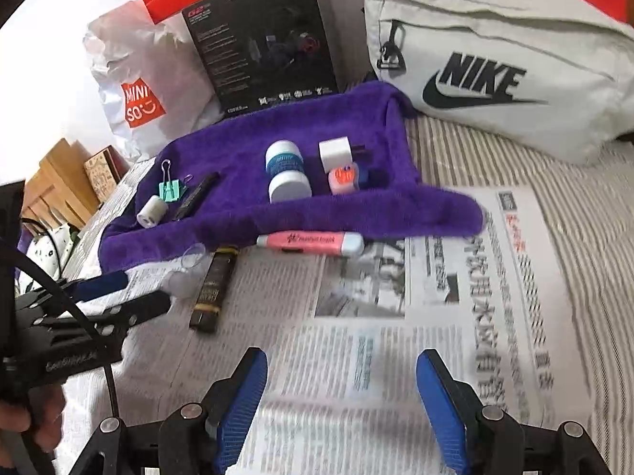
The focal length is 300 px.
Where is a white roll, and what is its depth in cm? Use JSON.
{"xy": [335, 152], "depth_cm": 25.5}
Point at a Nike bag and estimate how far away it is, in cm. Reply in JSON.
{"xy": [510, 57], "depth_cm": 19.4}
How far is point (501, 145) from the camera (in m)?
0.271
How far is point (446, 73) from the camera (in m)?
0.246
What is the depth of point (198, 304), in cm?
21.1
